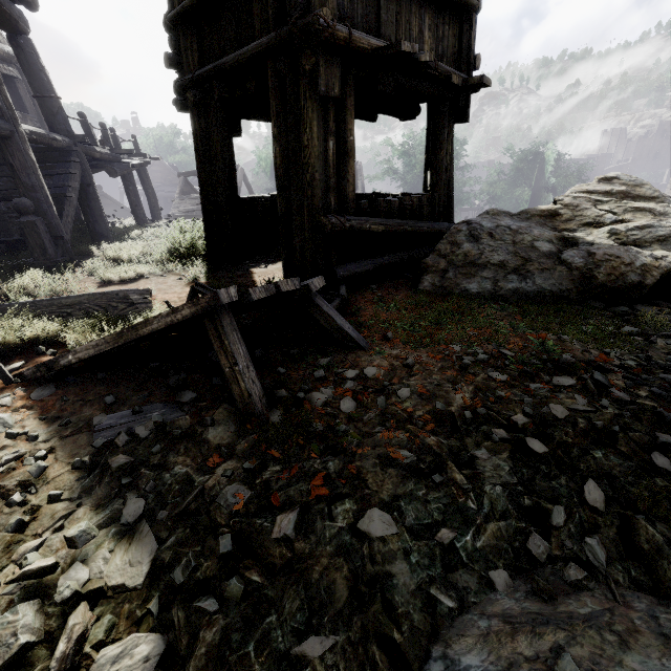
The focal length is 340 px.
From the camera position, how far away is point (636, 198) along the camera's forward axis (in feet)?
18.0

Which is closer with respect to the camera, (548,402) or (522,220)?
(548,402)

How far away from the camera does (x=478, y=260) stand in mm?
4547

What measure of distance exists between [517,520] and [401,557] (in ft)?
2.03

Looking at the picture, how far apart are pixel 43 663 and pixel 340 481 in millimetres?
1366

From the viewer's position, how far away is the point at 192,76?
534cm

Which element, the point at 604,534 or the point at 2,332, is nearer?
the point at 604,534

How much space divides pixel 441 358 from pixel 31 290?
565cm

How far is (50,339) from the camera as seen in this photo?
3.33 m

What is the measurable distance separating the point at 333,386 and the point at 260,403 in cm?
59

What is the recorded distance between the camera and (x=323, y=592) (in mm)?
1441

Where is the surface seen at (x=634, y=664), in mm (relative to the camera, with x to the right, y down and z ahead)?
(1072, 1177, 1201)

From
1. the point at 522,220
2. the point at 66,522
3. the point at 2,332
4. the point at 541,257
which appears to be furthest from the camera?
the point at 522,220

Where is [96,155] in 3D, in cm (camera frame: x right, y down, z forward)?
(-634, -478, 892)

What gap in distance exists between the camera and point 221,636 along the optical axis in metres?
1.36

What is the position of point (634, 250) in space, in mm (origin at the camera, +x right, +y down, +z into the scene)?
(3590, -1025, 4023)

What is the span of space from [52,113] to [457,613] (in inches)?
424

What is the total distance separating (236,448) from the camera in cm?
208

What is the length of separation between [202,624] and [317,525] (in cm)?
59

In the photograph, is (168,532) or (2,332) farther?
(2,332)

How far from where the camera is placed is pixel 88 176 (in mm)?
7996

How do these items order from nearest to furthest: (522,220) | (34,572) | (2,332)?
(34,572) → (2,332) → (522,220)

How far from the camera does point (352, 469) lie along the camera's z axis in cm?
184
